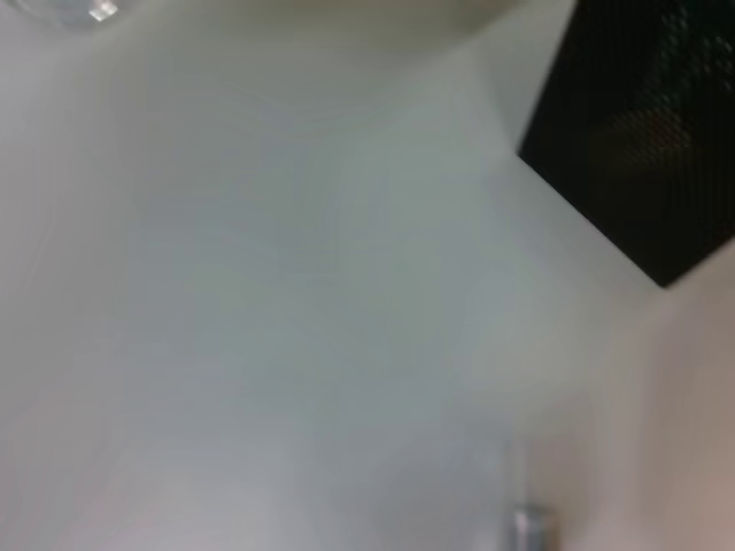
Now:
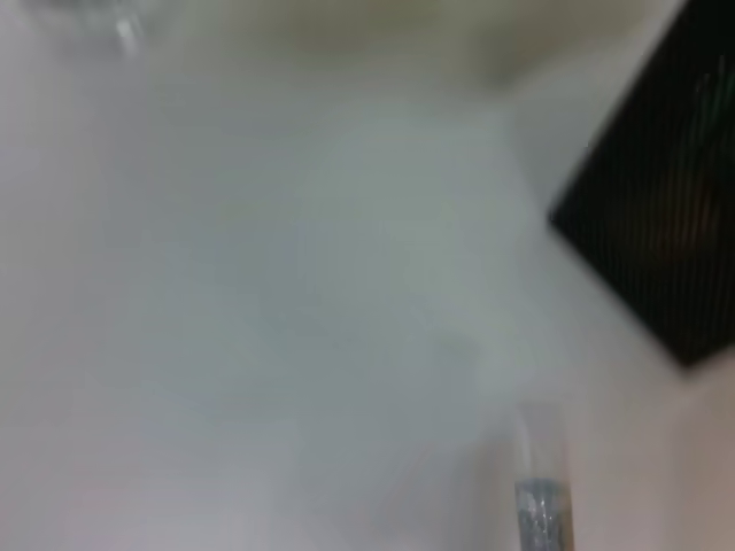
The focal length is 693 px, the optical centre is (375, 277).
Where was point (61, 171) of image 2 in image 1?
[19, 116]
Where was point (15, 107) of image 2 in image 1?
out of view
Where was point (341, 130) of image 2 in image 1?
[300, 54]
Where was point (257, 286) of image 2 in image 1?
[221, 220]
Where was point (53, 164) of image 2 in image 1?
[11, 110]
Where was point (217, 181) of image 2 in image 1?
[175, 116]
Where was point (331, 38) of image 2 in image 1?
out of view
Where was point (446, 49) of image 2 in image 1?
out of view
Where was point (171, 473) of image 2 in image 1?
[144, 409]
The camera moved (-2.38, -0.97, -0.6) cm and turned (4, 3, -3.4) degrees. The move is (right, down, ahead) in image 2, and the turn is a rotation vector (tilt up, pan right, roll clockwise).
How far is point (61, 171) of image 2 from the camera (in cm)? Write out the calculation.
Same point in image 1: (19, 116)
Lens distortion: small
With the camera's turn undone = (19, 116) rotated by (-4, -3, 3.4) degrees = (-13, 140)
Parallax in x = -13 - 61 = -74 px
Pixels from centre = -13 - 375 = -388 px
Depth = (focal length * move right - pixels from centre * move ahead) / parallax = (693 * (-2.38) - (-388) * (-0.6)) / (-74) = (-1649.34 - 232.8) / (-74) = -1882.14 / (-74) = 25.4 cm
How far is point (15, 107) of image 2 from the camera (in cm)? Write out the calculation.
Same point in image 1: out of view, so can't triangulate
Depth: about 26.4 cm
